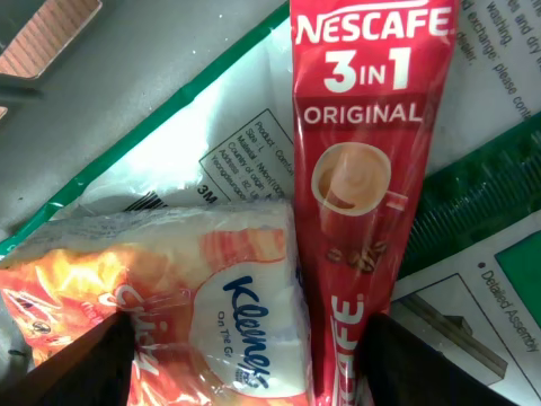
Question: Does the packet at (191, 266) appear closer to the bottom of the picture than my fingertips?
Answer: No.

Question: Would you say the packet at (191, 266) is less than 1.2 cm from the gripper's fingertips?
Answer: No.

